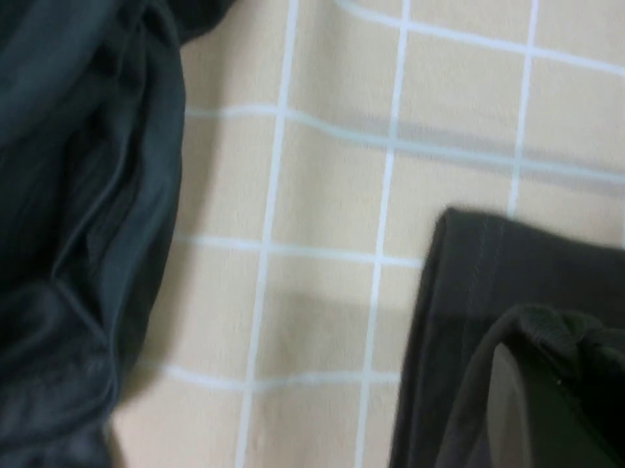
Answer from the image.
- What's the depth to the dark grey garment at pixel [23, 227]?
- 5.8 inches
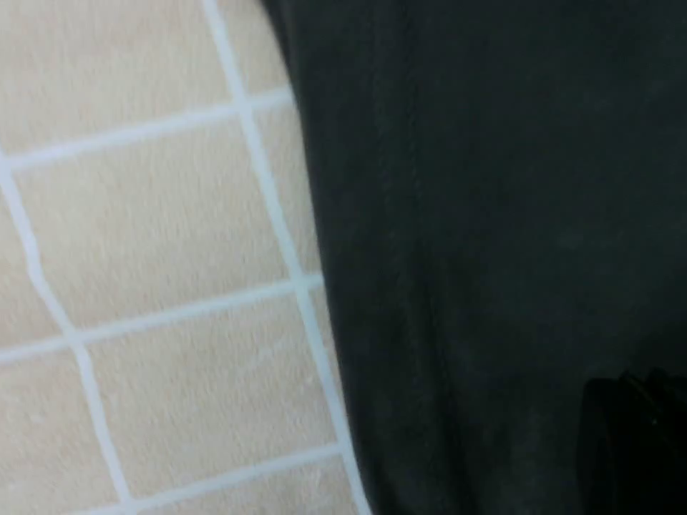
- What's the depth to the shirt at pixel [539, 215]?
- 5.2 inches
